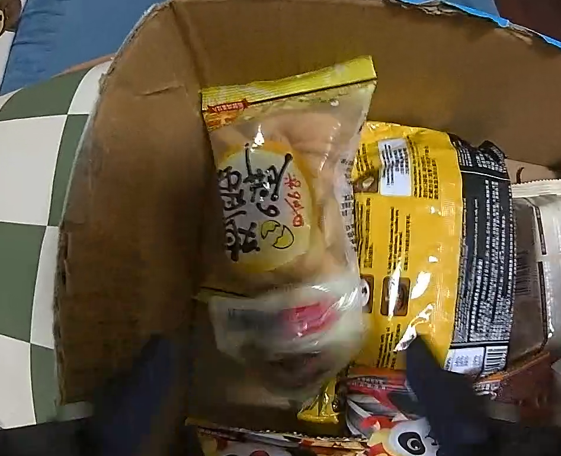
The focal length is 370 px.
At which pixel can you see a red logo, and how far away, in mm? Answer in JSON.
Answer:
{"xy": [296, 328], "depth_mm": 147}

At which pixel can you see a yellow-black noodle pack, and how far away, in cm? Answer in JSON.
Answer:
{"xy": [430, 239], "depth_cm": 15.6}

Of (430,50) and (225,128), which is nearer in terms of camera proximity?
(430,50)

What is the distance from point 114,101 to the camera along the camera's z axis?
0.108m

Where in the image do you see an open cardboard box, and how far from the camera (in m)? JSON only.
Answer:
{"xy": [140, 168], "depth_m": 0.127}

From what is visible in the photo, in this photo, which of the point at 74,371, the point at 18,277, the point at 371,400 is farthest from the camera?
the point at 18,277

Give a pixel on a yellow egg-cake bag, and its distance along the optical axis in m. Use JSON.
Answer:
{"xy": [283, 180], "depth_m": 0.146}

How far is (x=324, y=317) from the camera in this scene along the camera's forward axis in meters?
0.148

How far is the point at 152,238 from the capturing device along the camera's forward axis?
13.9 centimetres

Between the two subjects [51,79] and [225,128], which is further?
[51,79]

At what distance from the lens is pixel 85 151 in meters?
0.099

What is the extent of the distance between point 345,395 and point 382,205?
8.8cm

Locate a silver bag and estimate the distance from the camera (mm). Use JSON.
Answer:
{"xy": [556, 251], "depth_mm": 162}

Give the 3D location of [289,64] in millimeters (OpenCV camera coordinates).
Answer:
(4, -70, 145)

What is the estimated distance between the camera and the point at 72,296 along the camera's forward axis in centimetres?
9.3

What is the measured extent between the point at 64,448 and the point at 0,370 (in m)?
0.191

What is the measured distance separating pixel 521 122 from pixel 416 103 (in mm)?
64

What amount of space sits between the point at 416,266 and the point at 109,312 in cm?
12.7

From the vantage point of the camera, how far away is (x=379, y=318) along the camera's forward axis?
152 millimetres

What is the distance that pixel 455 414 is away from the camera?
7.1 cm

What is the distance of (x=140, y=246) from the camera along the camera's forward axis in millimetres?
130

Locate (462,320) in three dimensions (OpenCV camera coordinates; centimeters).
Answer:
(8.7, 4.4, 15.5)
